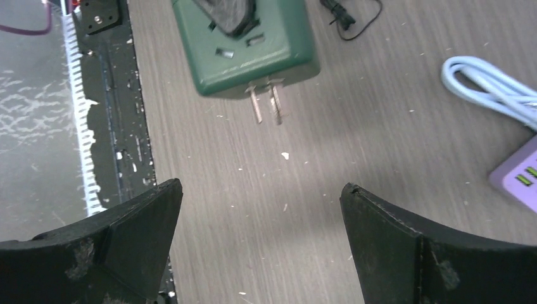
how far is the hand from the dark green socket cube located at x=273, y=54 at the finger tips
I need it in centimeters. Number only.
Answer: 7.1
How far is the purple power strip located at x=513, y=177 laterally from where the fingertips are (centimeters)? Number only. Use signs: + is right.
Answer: +23.2
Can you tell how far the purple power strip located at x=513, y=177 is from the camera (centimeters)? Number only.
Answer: 24.9
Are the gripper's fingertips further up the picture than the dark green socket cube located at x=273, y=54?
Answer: no
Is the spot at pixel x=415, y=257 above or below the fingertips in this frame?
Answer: below
